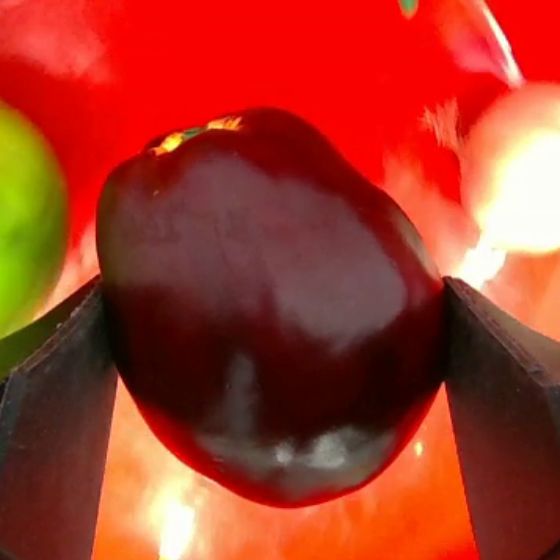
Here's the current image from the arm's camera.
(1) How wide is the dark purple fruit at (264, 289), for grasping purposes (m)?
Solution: approximately 0.067 metres
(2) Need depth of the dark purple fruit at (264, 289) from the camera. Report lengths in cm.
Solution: approximately 11.0 centimetres
